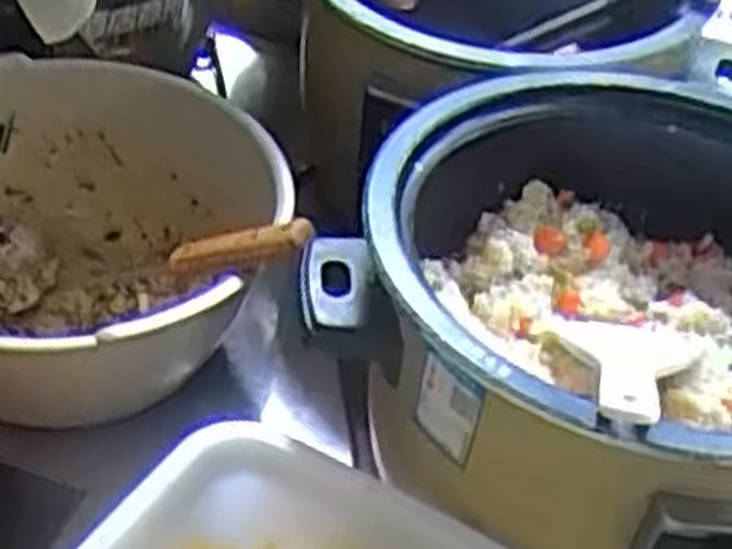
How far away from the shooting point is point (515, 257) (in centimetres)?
76.9

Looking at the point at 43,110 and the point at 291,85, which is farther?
the point at 291,85

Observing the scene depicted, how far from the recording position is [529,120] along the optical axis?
761 mm

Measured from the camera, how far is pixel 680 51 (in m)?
0.844

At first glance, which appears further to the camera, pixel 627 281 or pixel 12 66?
pixel 12 66

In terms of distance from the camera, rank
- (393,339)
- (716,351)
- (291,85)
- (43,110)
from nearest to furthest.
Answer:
(393,339) → (716,351) → (43,110) → (291,85)

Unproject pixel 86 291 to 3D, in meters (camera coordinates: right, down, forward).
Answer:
(-0.220, 0.013, 0.894)

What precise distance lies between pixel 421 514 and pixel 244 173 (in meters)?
0.354

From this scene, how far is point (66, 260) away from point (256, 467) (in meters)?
0.348

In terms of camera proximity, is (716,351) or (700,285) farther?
(700,285)

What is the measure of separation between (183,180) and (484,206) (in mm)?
273

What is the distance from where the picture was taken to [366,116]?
873 mm

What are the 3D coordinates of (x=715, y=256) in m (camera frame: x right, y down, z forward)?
(0.243, -0.013, 0.810)

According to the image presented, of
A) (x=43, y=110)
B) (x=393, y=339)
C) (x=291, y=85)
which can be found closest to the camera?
(x=393, y=339)

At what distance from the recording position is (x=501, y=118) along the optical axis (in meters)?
0.756

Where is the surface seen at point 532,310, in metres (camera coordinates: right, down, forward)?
(0.106, 0.023, 0.735)

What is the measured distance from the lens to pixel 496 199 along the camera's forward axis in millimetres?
795

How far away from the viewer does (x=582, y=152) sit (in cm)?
77.7

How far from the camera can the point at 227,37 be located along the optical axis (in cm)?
119.1

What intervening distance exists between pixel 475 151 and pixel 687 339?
0.595ft

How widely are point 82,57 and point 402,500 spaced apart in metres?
0.458

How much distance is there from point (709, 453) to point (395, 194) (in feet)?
0.752

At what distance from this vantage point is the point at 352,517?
0.668m
